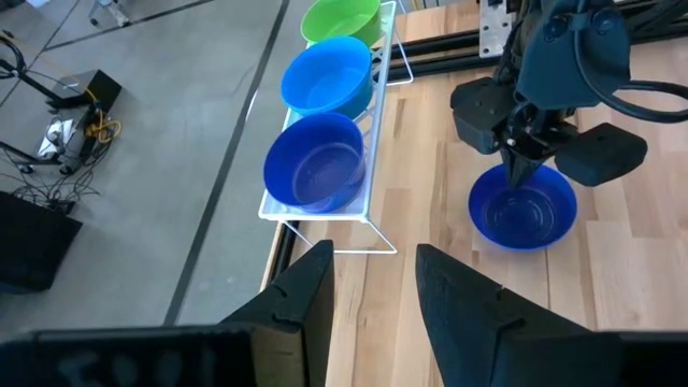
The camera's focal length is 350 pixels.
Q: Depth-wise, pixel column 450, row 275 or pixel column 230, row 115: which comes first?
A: pixel column 450, row 275
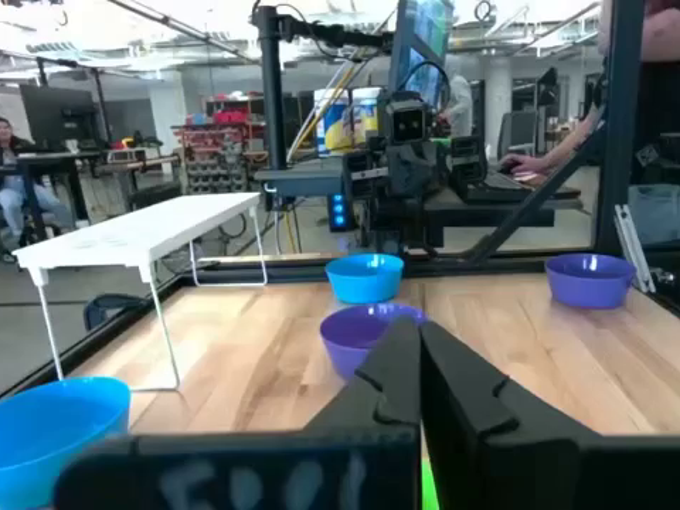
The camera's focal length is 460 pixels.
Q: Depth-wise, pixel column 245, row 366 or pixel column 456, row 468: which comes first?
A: pixel column 456, row 468
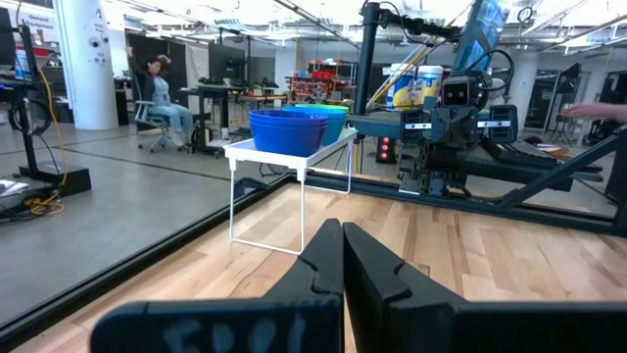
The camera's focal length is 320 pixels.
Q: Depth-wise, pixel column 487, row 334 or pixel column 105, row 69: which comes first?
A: pixel column 487, row 334
